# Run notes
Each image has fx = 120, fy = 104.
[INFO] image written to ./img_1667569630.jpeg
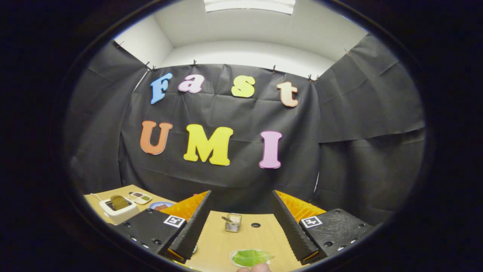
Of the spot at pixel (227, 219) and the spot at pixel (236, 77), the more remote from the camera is the spot at pixel (236, 77).
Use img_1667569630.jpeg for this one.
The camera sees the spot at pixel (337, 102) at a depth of 69.0 cm.
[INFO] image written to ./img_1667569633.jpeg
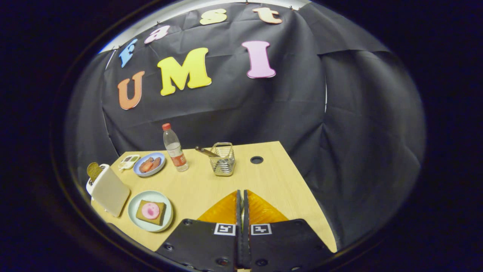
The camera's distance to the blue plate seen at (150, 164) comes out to 47.3 cm.
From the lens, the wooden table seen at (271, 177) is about 39.6 cm away.
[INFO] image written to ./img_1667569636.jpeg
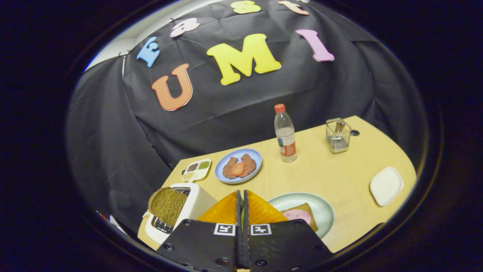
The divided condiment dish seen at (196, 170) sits 55.9 cm from the camera.
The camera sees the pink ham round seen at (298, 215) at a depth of 20.2 cm.
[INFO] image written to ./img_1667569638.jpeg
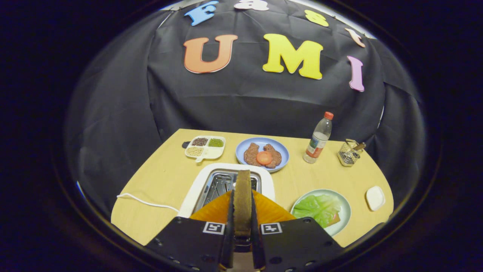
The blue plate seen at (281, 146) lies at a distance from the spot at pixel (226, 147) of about 23.5 cm.
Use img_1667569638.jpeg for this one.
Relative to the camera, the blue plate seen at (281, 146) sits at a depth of 51.1 cm.
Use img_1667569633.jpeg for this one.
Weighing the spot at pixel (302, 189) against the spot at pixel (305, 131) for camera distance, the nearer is the spot at pixel (302, 189).
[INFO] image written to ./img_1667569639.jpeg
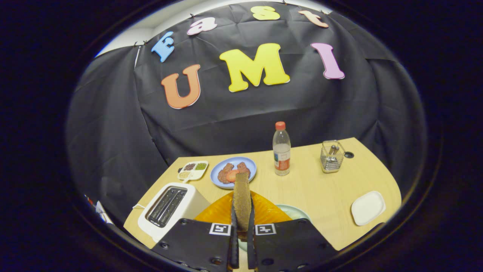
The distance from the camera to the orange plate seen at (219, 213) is 8.5 cm.
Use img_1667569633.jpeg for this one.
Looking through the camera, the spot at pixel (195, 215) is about 26.3 cm away.
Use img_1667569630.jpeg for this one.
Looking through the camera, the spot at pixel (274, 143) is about 90.0 cm away.
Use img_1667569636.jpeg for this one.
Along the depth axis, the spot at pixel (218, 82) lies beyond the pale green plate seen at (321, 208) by 43.6 cm.
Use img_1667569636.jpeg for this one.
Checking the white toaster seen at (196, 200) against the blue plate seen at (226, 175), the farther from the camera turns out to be the blue plate.
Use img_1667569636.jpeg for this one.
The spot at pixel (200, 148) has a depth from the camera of 83.1 cm.
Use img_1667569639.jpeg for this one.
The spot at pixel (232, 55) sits 56.7 cm from the camera.
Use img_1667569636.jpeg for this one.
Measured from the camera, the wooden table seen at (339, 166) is 30.5 cm away.
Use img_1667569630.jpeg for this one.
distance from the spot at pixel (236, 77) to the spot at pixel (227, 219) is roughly 120.5 cm
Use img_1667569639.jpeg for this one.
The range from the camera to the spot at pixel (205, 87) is 68.4 cm.
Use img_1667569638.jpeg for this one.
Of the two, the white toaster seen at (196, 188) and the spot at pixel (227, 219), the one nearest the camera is the spot at pixel (227, 219).
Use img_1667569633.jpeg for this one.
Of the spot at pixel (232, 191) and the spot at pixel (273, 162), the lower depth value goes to the spot at pixel (232, 191).
